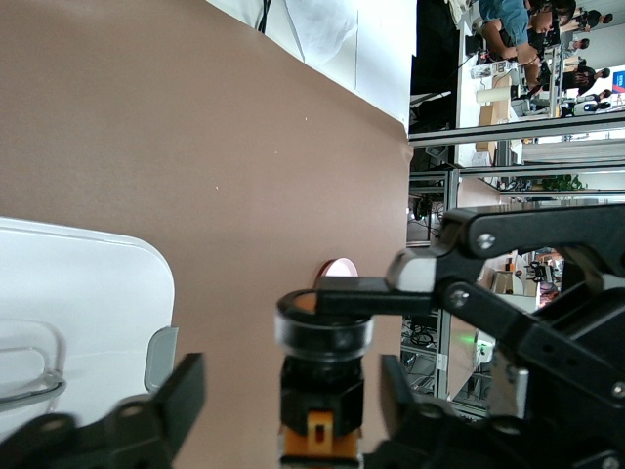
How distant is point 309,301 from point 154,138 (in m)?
0.453

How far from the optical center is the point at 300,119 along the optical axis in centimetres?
78.6

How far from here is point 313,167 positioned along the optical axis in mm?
835

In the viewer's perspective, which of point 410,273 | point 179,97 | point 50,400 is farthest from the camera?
point 179,97

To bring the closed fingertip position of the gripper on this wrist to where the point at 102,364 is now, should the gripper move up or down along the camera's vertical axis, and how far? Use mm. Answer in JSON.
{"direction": "down", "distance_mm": 48}

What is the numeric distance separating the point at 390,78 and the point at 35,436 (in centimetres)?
120.9

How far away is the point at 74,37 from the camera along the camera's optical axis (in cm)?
43.0

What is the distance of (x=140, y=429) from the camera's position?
0.334 ft

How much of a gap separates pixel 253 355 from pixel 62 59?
533mm

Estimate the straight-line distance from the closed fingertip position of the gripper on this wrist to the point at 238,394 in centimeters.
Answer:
57.2

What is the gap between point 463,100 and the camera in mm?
1944

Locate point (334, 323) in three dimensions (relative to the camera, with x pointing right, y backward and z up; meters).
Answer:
(0.007, -0.145, -0.033)

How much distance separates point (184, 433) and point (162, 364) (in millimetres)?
268

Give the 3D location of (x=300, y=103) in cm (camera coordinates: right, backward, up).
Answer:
(-3.2, -78.4, 28.1)

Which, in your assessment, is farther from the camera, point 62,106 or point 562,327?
point 62,106

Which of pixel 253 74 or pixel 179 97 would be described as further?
pixel 253 74

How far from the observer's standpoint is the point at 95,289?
322 mm

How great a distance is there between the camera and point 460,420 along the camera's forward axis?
4.45 inches

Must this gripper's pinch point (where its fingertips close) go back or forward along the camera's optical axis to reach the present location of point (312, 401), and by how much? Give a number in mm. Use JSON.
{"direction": "back", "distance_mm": 26}

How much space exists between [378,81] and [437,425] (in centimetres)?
110.5

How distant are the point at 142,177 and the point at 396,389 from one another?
47.8 centimetres

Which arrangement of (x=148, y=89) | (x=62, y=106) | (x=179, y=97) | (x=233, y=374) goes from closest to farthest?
(x=62, y=106) → (x=148, y=89) → (x=179, y=97) → (x=233, y=374)

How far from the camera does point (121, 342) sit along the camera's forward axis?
341mm

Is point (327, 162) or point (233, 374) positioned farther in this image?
point (327, 162)

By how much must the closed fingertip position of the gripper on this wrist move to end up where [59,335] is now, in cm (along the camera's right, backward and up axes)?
(-19.5, -13.6, -1.5)

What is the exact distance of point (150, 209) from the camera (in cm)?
51.9

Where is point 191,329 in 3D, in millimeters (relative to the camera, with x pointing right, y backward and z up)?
(-192, -585, -141)
